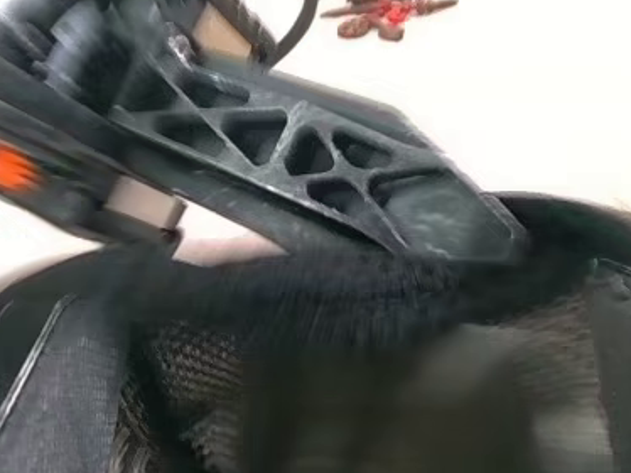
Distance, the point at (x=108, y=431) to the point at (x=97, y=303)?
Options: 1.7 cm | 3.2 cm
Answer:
1.7 cm
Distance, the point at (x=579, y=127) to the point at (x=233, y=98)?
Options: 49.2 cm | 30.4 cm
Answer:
30.4 cm
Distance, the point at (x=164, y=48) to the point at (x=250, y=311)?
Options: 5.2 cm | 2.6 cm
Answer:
5.2 cm
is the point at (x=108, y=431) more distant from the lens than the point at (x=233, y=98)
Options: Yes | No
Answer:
No
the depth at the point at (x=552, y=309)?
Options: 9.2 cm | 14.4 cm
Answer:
9.2 cm
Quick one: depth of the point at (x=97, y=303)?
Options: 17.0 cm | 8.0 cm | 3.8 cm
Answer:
8.0 cm
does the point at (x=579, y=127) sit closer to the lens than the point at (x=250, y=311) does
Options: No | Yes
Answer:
No
